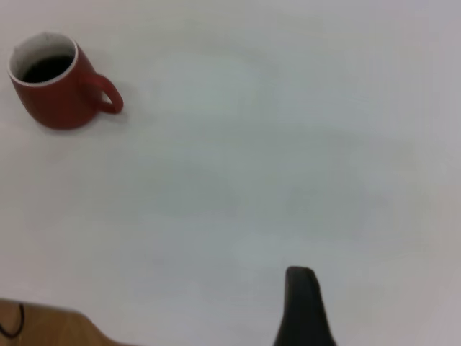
Query: Which half of a non-mirrored copy of this photo contains the pink handle, left or right?
Result: Left.
Query: A hand reaching in from which edge of the photo is more likely to knock the cup, right or left?
Result: Left.
